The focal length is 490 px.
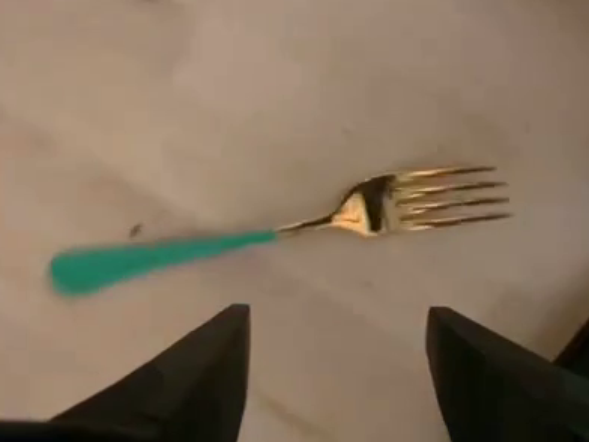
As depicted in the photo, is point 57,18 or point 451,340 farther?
point 57,18

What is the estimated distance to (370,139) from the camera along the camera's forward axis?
20.2 centimetres

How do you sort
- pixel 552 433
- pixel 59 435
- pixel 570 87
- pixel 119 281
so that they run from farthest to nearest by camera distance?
pixel 119 281 → pixel 570 87 → pixel 552 433 → pixel 59 435

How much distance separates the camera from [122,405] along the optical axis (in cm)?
6.0

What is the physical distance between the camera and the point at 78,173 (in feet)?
0.735

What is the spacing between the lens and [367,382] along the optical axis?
0.750 ft

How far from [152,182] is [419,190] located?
11.7cm

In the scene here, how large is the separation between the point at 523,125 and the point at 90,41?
0.182 meters

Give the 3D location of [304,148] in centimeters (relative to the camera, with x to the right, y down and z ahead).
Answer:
(0.4, -3.0, 20.7)

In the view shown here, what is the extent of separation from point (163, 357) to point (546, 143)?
17.5cm

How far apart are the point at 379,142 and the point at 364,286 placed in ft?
0.209

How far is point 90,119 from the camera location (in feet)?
0.713

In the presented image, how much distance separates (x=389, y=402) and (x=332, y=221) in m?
0.093

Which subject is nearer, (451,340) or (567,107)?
(451,340)

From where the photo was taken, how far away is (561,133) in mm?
191

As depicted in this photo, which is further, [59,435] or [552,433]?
[552,433]

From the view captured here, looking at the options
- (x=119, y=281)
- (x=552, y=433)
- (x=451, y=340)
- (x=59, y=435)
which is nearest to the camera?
(x=59, y=435)

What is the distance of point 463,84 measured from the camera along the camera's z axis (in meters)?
0.192

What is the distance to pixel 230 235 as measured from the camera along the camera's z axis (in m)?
0.220

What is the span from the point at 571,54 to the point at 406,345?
13.6 cm

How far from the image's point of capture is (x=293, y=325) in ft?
0.744

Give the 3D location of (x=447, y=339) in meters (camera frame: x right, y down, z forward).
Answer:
(0.030, 0.023, 0.094)

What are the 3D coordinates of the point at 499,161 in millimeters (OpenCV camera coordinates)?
(83, -24, 197)
